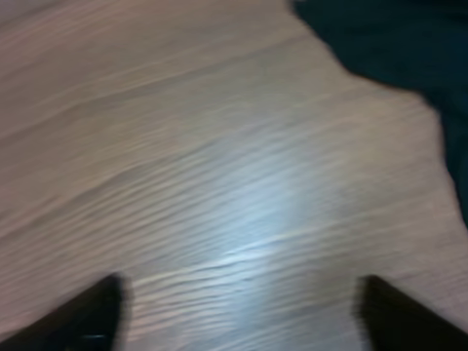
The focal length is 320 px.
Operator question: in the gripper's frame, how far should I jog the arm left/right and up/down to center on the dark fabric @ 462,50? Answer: right 22.1 cm; up 5.4 cm
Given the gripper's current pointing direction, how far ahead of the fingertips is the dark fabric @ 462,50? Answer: 26.9 cm
